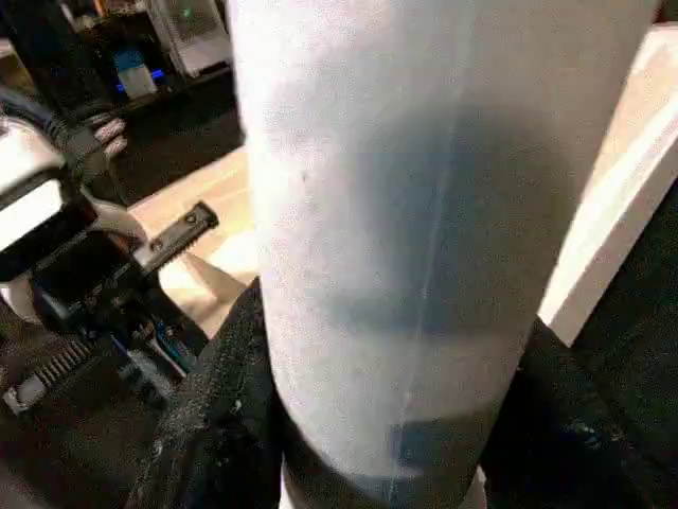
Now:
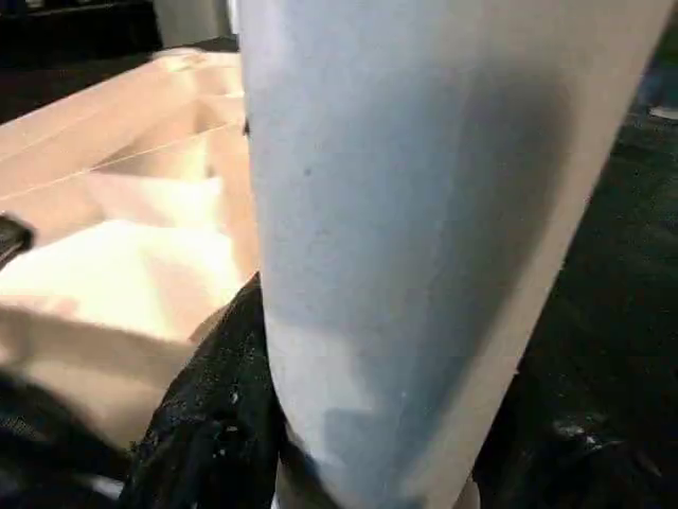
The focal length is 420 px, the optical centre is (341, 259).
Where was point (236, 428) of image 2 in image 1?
on the gripper
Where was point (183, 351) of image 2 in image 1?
hidden
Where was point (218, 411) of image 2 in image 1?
on the gripper
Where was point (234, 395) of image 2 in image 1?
on the gripper
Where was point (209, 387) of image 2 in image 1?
on the gripper
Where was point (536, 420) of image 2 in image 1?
on the gripper
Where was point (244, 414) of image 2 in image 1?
on the gripper
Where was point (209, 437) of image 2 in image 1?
on the gripper
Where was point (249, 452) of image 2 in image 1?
on the gripper
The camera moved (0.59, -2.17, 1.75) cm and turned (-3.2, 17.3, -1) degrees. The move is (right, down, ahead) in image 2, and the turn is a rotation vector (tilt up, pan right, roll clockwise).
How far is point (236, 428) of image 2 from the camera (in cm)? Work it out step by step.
Match in image 1: it moves with the camera, so can't triangulate
Depth by eye ≈ 6.0 cm
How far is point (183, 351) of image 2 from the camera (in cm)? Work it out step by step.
Match in image 1: hidden, so can't triangulate
Depth by eye ≈ 17.2 cm
